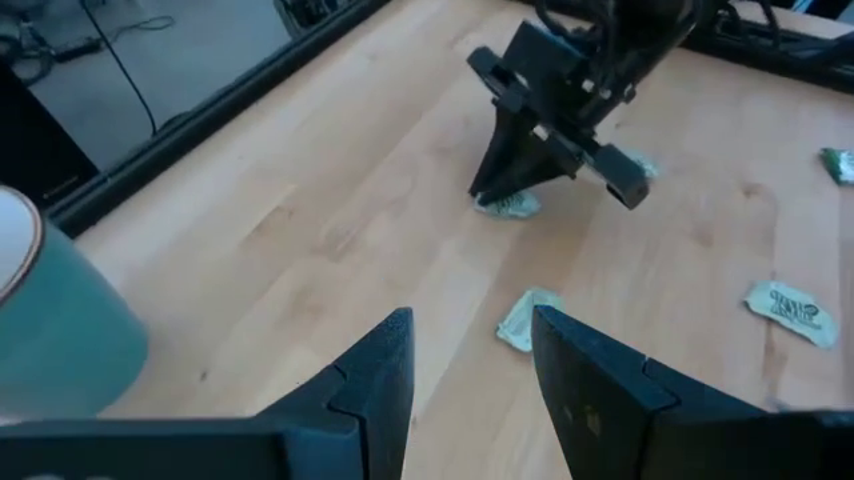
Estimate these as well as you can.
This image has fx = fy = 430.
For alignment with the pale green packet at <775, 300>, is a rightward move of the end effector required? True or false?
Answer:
True.
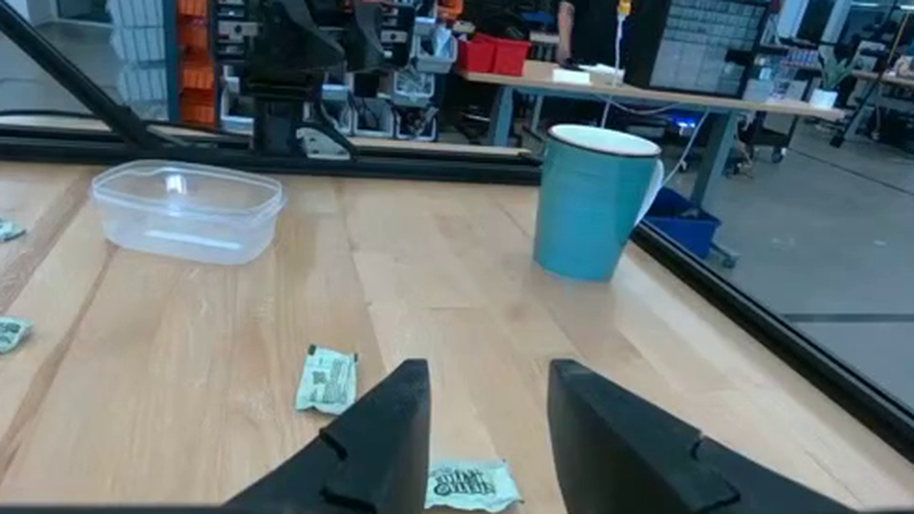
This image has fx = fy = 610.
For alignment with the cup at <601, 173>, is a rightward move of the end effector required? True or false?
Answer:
True.
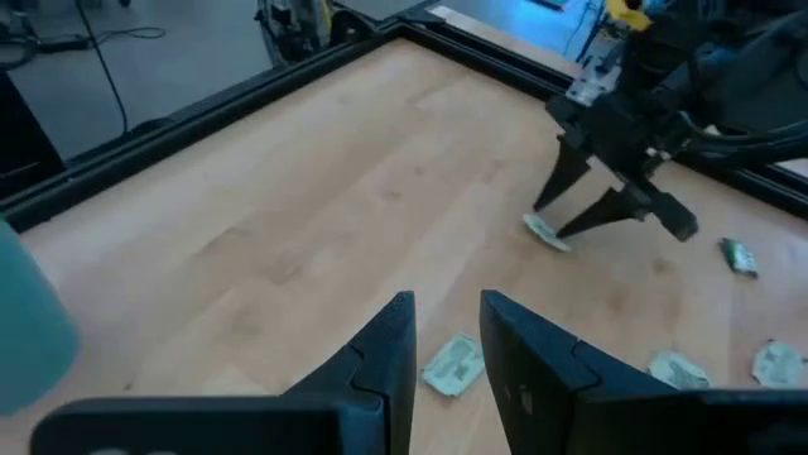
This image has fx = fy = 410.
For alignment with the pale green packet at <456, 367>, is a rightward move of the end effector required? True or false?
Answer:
True.
